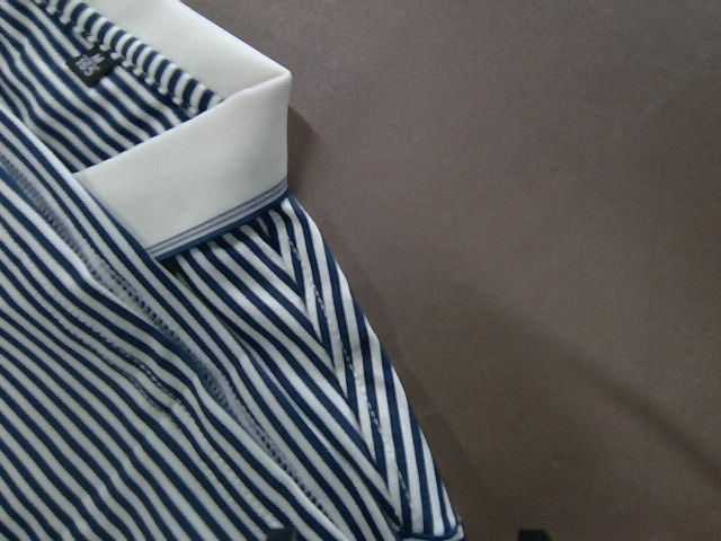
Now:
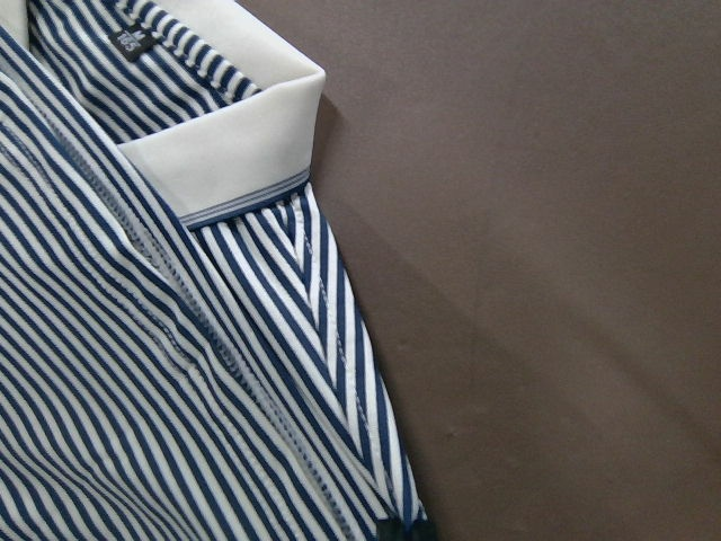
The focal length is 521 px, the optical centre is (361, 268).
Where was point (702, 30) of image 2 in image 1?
out of view
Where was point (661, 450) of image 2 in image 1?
out of view
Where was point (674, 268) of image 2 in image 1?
out of view
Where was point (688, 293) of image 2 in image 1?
out of view
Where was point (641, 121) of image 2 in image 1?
out of view
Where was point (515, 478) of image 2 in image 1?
out of view
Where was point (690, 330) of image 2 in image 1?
out of view
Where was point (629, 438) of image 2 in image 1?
out of view
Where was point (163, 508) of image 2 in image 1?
out of view
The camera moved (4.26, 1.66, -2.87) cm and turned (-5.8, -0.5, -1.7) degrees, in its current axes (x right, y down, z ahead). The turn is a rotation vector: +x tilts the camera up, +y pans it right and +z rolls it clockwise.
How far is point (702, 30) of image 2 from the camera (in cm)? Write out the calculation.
Same point in image 1: out of view, so can't triangulate
Depth by eye ≈ 18.1 cm
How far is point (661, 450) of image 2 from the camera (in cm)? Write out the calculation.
Same point in image 1: out of view, so can't triangulate
Depth by eye ≈ 17.7 cm
